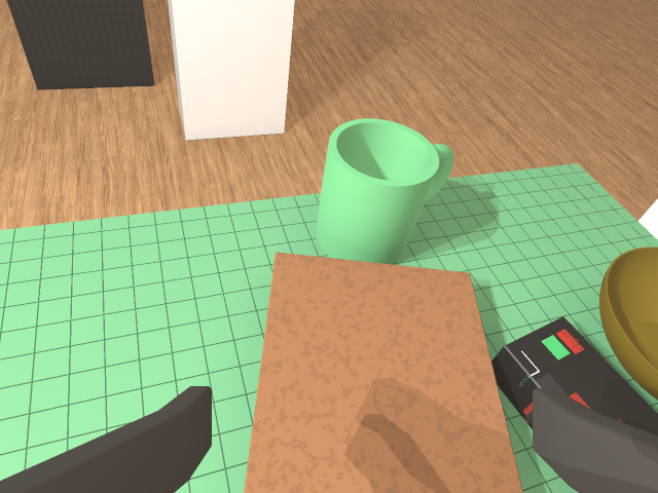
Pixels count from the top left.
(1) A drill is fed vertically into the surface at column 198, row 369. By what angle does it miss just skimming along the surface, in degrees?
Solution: approx. 90°
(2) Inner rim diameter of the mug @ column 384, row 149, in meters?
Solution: approx. 0.062 meters
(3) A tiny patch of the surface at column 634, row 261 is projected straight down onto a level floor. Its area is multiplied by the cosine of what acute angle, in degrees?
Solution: approx. 69°
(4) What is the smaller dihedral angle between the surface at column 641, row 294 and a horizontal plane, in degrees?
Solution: approx. 45°
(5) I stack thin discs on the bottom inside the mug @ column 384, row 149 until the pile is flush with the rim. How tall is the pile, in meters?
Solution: approx. 0.074 meters
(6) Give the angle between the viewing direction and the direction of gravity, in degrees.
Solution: approx. 44°
